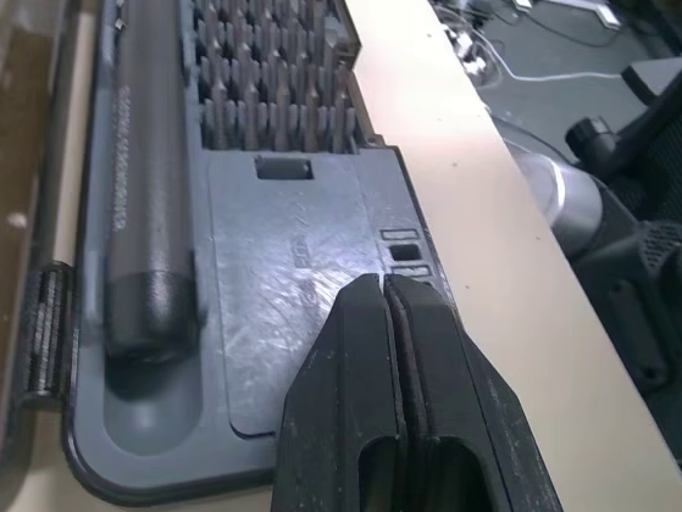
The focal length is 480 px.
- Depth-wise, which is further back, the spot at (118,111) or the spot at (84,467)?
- The spot at (118,111).
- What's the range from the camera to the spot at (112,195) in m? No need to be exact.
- Roughly 0.10 metres.
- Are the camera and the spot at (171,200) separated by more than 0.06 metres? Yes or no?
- Yes.
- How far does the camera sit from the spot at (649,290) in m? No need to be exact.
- Roughly 0.23 metres.
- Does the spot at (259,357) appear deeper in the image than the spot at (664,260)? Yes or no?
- No.
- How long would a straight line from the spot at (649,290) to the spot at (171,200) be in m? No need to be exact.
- Roughly 0.23 metres.
